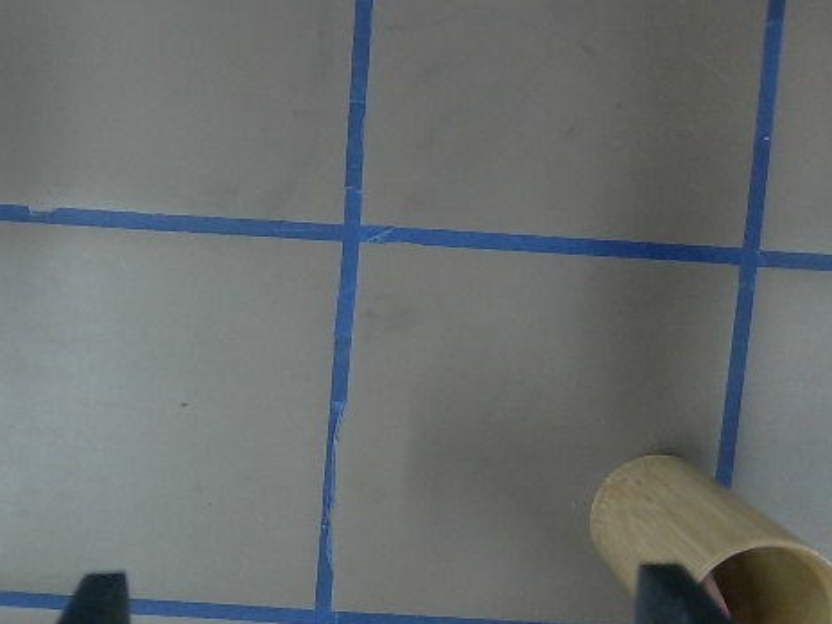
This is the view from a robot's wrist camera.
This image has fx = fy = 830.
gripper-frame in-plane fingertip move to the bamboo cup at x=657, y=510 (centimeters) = right: 16.9; down: 9.3
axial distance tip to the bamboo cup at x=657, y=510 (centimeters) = 27.7
